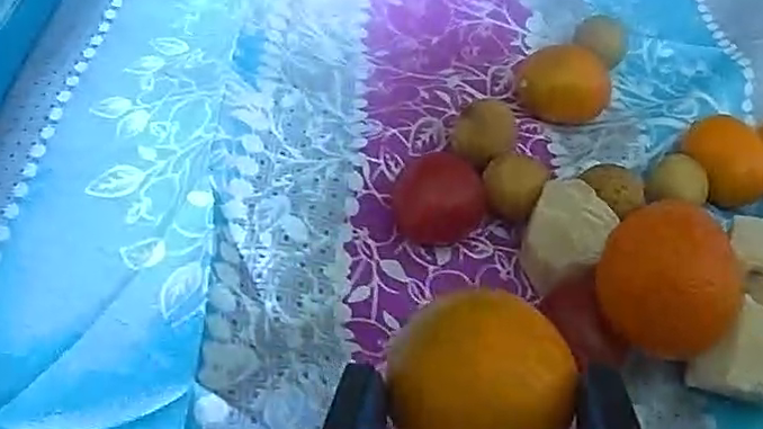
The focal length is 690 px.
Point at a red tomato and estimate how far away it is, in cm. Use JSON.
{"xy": [440, 202], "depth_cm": 20.7}
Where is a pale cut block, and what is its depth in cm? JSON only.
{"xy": [753, 364], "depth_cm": 18.4}
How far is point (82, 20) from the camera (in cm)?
23.6
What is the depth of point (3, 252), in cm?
16.3
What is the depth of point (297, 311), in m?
0.18
